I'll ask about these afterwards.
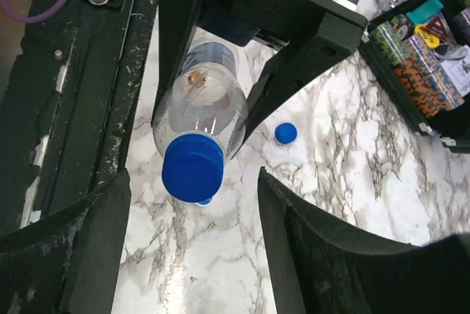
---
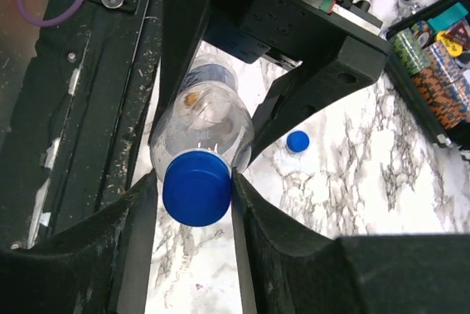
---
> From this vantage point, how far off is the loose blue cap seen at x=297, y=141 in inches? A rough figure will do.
18
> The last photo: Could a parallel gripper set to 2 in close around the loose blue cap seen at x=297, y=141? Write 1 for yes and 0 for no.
1
